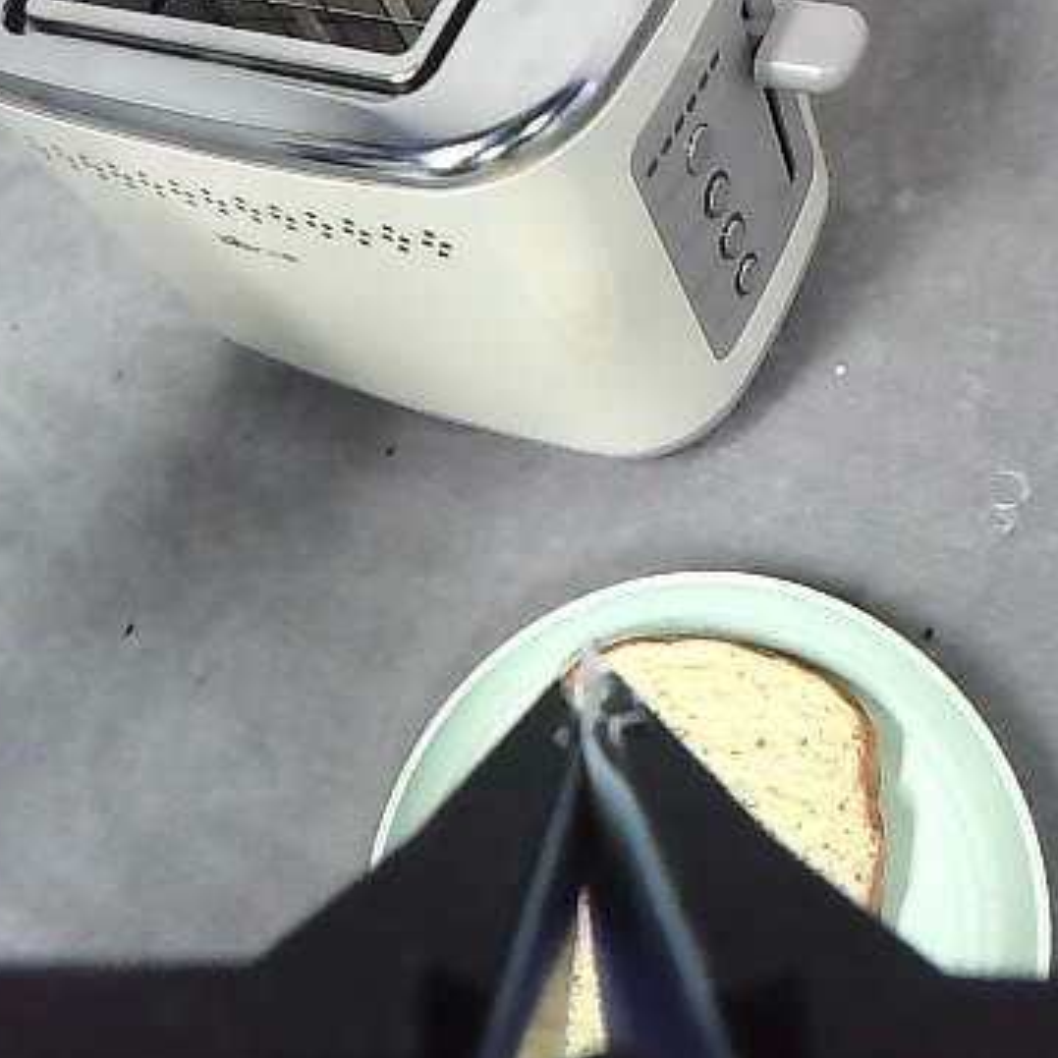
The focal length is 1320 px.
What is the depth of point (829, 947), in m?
0.082
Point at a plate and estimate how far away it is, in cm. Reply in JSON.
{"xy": [965, 847], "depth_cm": 38.5}
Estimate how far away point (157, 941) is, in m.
0.458
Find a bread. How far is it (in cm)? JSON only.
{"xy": [773, 741], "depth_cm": 39.9}
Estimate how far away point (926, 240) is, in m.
0.486
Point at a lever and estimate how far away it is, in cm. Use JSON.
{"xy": [808, 42], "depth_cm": 37.9}
